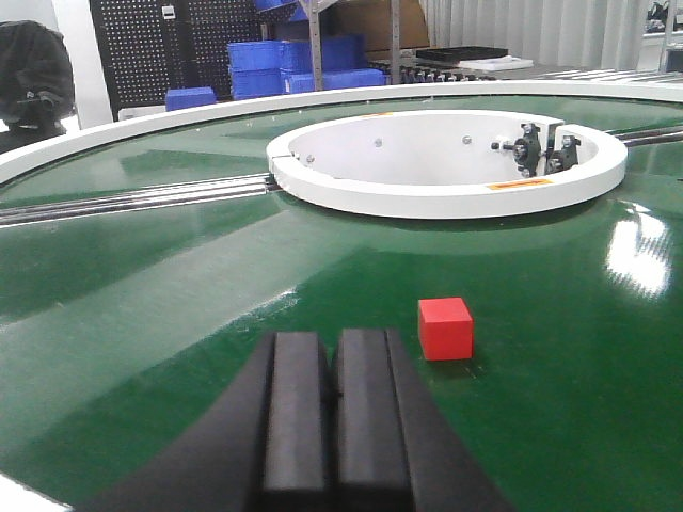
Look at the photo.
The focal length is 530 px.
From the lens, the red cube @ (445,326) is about 394 millimetres away.
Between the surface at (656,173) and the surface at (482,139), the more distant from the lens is the surface at (482,139).
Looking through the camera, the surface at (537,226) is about 640 millimetres away.
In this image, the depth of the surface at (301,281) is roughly 547 millimetres.
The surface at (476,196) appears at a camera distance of 650 millimetres.
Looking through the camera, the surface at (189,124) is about 1525 millimetres away.
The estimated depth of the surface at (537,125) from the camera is 1038 millimetres.
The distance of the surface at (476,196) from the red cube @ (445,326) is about 296 millimetres.
